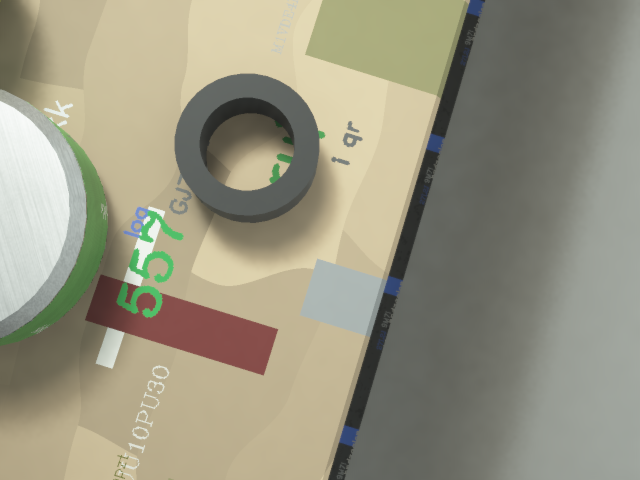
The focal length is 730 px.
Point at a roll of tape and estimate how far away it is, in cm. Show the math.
Position in the image: (230, 105)
Endpoints: (232, 220), (261, 75)
Size in the image = sqrt((261 - 232)^2 + (220 - 75)^2) = 148 px
Actual size ≈ 5.0 cm
Depth = focal length * actual size / size in the image = 730 * 5.0 / 148 = 24.7 cm
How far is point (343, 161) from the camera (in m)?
0.264
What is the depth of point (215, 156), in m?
0.262
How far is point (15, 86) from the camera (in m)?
0.263
